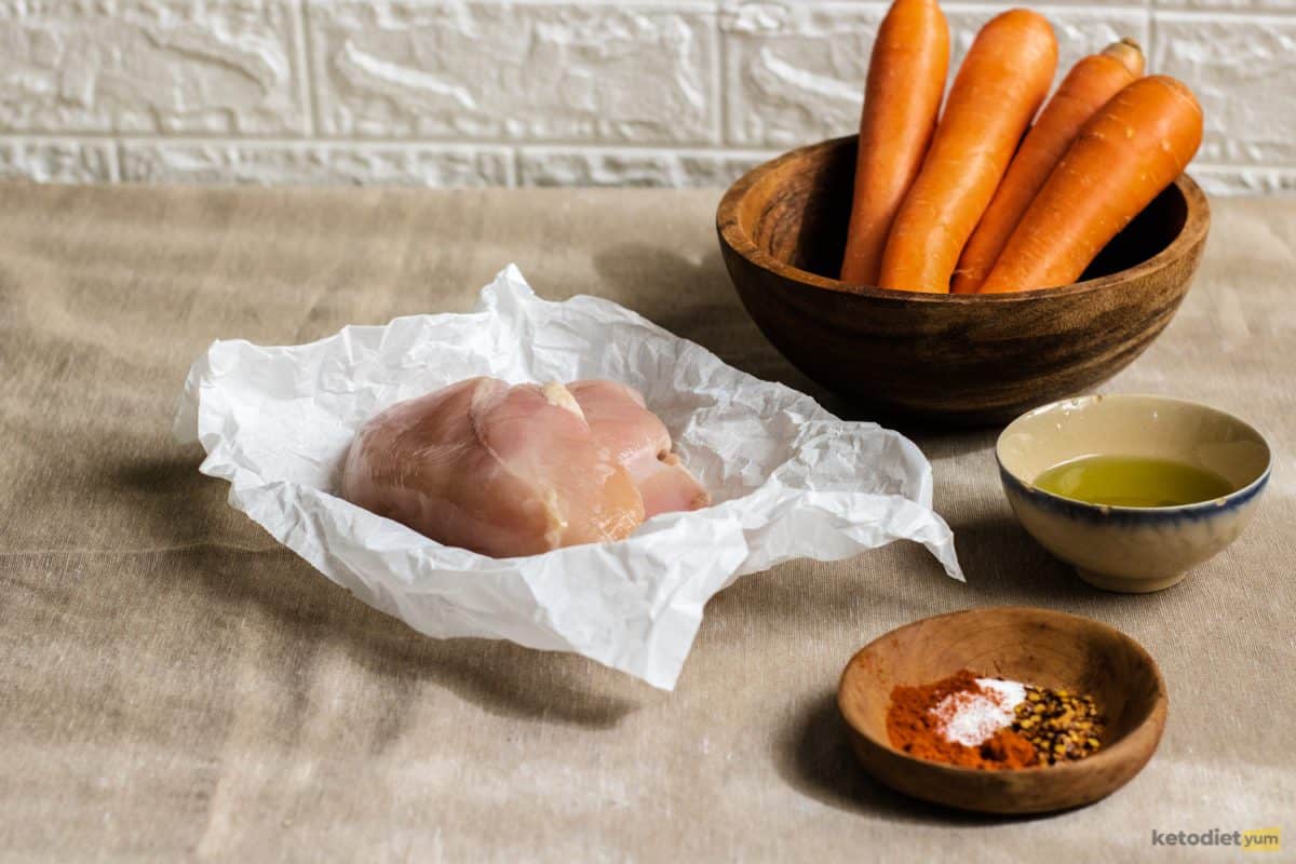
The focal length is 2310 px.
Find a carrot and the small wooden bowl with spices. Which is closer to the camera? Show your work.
Carrot: pixel (970, 149), depth ≈ 99.9 cm
Small wooden bowl with spices: pixel (1003, 710), depth ≈ 77.0 cm
Depths: 77.0 < 99.9
Closer: small wooden bowl with spices
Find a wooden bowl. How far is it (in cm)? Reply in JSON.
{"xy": [945, 326], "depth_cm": 89.2}
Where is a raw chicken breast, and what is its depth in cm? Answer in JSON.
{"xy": [493, 469], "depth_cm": 83.5}
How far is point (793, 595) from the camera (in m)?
0.86
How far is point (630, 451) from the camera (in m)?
0.87
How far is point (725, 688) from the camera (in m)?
0.81
